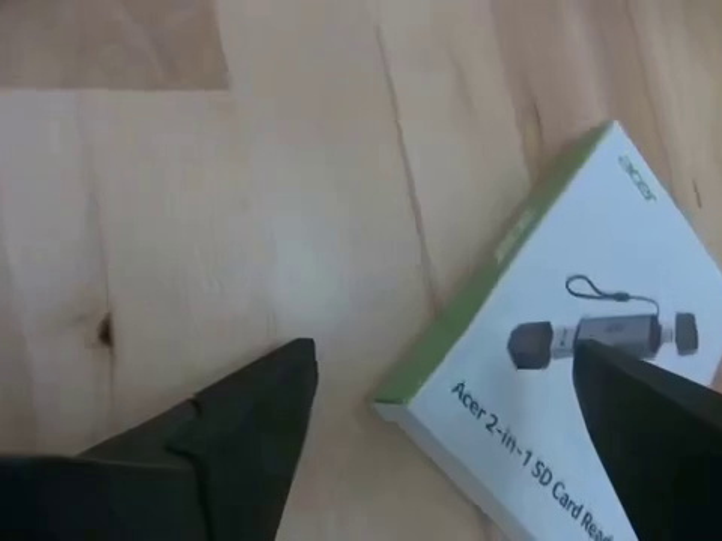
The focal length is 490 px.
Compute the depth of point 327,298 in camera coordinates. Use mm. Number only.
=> 116
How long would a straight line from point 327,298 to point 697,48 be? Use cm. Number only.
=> 20.4
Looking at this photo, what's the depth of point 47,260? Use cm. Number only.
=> 9.5
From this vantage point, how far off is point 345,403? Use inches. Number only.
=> 4.5
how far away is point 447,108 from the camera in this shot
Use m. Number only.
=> 0.139
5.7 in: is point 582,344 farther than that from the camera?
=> no
